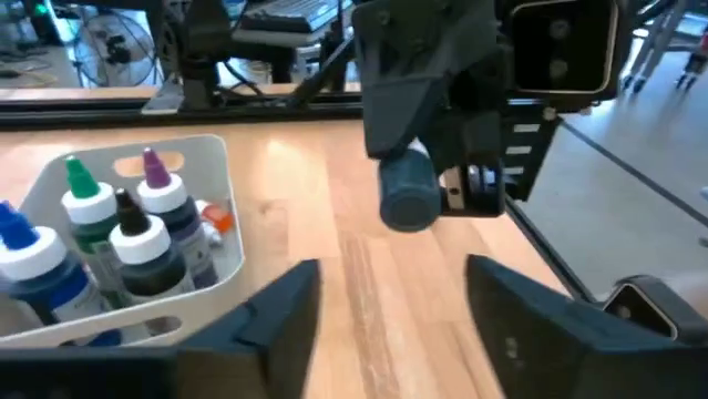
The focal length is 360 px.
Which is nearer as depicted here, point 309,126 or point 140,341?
point 140,341

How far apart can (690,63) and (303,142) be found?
4257mm

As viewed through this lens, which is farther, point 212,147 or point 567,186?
point 567,186

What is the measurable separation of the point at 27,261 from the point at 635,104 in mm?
3984

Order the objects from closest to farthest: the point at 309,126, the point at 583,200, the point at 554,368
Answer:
the point at 554,368, the point at 309,126, the point at 583,200

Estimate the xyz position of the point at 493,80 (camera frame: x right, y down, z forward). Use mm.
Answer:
(66, -57, 170)

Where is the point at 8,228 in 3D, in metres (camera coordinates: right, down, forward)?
(-0.176, 0.015, 0.183)

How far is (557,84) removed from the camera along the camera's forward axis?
172mm

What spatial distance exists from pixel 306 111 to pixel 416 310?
1.253 feet

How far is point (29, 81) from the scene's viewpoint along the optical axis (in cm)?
286.8

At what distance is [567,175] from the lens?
82.40 inches

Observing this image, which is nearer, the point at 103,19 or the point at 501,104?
the point at 501,104

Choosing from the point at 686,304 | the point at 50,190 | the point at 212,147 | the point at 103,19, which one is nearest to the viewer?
the point at 686,304

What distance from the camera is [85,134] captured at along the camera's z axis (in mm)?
508

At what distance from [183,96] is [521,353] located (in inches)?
23.61

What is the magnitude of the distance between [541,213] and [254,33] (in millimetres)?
1605

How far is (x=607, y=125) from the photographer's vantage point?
269.1 cm

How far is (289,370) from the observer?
76mm

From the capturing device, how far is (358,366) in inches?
9.54

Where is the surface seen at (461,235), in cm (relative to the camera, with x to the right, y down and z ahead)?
(10.7, 3.6, 35.5)

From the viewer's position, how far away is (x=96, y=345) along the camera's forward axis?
20.0 centimetres

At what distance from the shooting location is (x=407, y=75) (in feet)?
0.455

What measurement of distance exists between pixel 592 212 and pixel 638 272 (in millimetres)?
411
